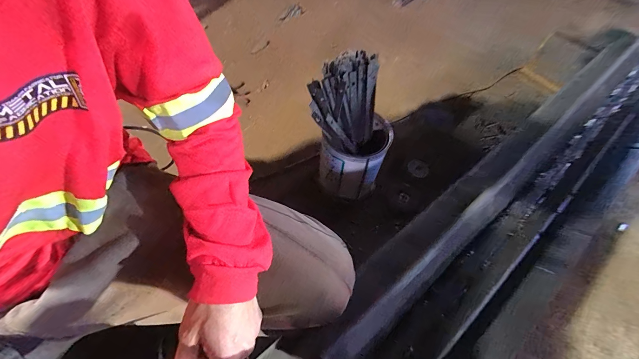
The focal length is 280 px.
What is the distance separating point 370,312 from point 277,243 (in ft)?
0.464

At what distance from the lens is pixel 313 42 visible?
1312 millimetres

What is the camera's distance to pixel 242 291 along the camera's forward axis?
0.292m

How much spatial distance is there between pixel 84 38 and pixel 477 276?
52.0 centimetres

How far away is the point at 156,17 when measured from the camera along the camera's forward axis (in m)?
0.230

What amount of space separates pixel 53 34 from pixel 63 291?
263mm

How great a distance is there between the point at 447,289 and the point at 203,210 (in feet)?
1.191

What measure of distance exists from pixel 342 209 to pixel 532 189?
0.430 meters

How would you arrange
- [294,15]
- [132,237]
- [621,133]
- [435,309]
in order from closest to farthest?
[132,237] < [435,309] < [621,133] < [294,15]

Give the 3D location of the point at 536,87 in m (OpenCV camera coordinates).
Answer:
(0.836, -0.355, 1.092)

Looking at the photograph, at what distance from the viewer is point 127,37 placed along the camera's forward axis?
0.219m

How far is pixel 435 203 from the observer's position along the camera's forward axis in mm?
522

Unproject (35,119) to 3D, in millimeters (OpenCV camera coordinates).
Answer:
(-212, -45, 212)

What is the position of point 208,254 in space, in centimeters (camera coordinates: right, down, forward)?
(-11.1, 7.5, 28.5)

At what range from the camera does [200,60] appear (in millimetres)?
291

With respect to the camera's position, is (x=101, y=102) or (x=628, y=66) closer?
(x=101, y=102)

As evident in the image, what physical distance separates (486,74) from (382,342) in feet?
3.877

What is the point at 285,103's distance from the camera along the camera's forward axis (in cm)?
138.6

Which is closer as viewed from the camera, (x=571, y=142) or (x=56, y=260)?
(x=56, y=260)

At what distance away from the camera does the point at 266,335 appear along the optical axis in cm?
38.6

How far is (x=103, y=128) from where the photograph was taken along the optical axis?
0.769 feet

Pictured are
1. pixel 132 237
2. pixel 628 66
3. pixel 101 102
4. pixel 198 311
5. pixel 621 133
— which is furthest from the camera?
pixel 628 66

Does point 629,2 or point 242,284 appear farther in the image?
point 629,2
